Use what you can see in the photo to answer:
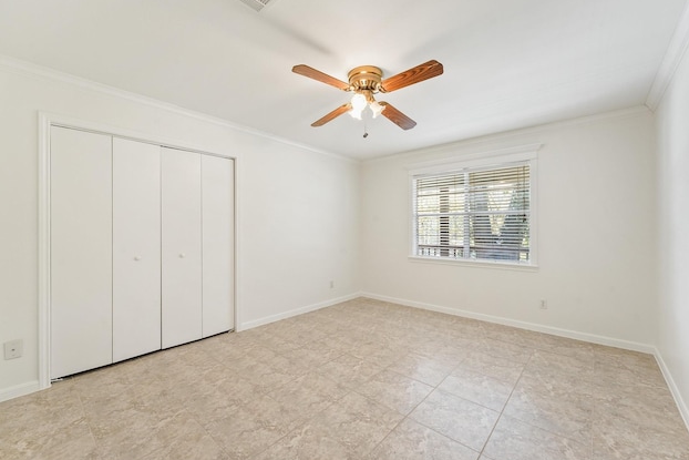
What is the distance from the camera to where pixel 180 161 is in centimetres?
303

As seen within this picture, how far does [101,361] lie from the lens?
2539 mm

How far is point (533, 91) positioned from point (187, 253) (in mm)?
3678

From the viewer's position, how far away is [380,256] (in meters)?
4.96

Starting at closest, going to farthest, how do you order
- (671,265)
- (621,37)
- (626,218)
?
(621,37) < (671,265) < (626,218)

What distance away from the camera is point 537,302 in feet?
11.3

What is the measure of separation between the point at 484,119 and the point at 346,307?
3128 millimetres

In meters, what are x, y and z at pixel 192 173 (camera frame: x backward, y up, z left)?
(-3.12, 0.61, 1.63)

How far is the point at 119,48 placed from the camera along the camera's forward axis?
197 centimetres

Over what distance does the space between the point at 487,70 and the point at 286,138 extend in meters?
2.53

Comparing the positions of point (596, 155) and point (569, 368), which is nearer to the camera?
point (569, 368)

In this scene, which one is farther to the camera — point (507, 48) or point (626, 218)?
point (626, 218)

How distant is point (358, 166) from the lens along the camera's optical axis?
5.19 metres

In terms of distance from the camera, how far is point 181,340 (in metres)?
3.05

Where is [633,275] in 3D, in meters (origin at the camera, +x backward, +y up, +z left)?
(-2.93, -0.46, -2.91)

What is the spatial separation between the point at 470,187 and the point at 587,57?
212cm

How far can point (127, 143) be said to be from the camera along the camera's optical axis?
269cm

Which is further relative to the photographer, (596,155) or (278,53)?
(596,155)

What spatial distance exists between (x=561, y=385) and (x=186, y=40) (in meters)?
3.66

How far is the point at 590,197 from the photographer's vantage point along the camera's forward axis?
313cm

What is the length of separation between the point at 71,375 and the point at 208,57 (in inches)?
108

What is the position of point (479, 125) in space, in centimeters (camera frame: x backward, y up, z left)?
(-341, 122, -158)

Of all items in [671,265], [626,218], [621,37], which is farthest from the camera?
[626,218]
